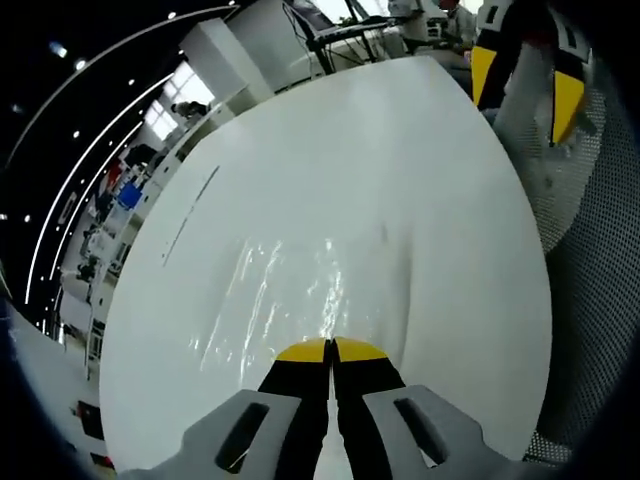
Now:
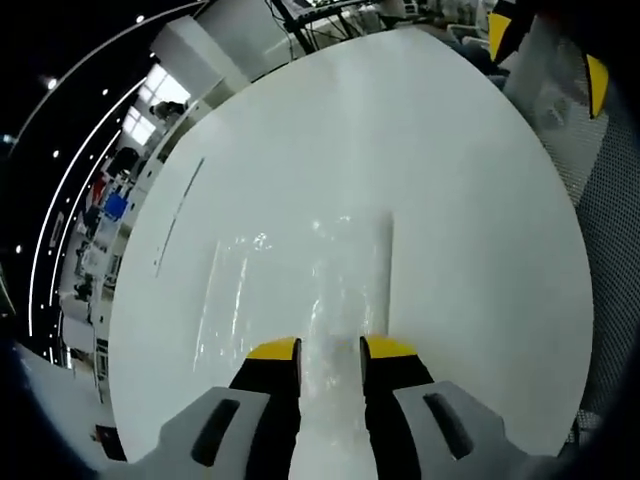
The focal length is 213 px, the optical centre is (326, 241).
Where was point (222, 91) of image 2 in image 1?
[245, 98]
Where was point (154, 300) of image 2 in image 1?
[158, 289]
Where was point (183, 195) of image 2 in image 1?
[197, 197]
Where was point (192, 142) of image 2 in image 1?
[211, 147]
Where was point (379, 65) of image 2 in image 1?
[390, 93]
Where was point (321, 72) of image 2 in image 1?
[337, 95]
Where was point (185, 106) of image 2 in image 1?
[208, 108]
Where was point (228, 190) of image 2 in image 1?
[239, 199]
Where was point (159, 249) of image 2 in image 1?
[169, 243]
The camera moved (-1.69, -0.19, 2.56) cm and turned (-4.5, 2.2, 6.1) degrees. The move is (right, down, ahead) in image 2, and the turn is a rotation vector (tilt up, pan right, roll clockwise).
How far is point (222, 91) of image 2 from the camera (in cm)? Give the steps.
Match in image 1: (245, 98)
Lens distortion: too large to triangulate
Depth by eye ≈ 308.0 cm
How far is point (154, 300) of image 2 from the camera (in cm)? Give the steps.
Match in image 1: (158, 289)
Lens distortion: too large to triangulate
Depth by eye ≈ 28.2 cm
